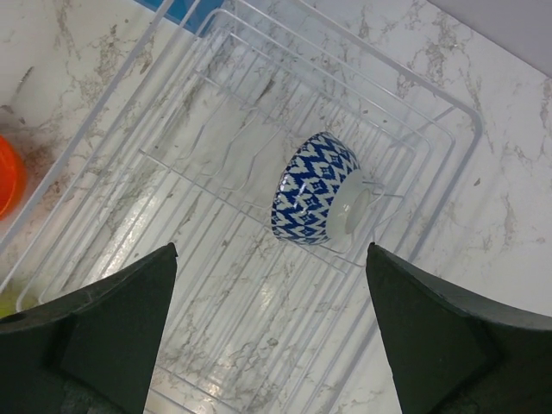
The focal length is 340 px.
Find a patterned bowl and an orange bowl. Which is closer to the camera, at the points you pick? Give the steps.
Patterned bowl: at (323, 197), depth ≈ 28.6 cm
Orange bowl: at (12, 167), depth ≈ 35.2 cm
Comparison: 28.6 < 35.2
Closer to the camera: patterned bowl
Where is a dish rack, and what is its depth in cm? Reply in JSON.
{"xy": [271, 325], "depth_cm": 39.5}
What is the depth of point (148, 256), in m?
0.13
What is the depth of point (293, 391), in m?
0.39
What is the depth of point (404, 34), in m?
0.43
